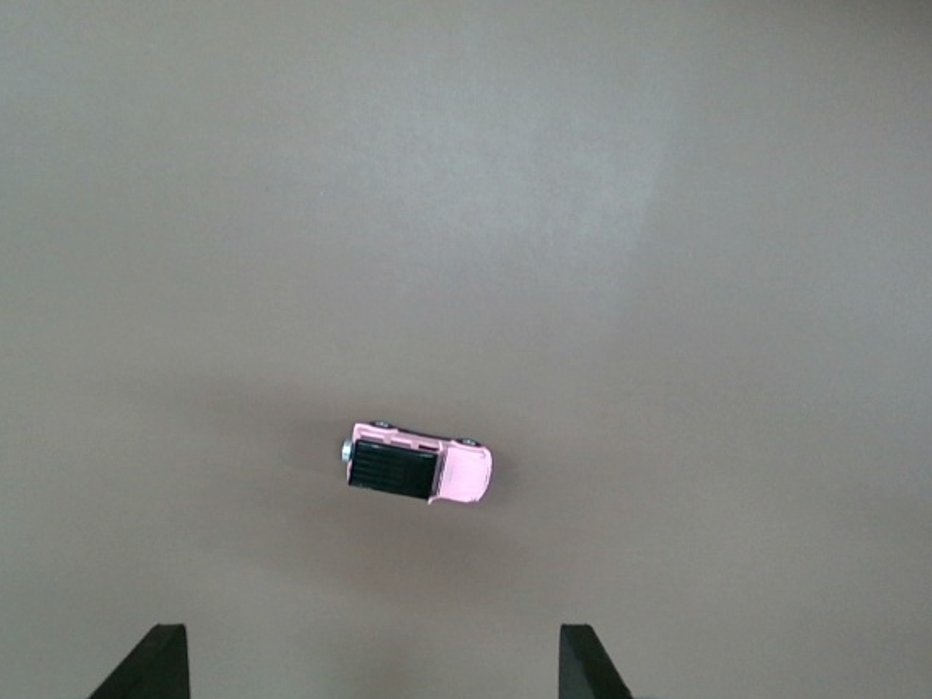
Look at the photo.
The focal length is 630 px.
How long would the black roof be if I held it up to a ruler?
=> 7.0 centimeters
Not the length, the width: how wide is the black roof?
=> 3.8 centimeters
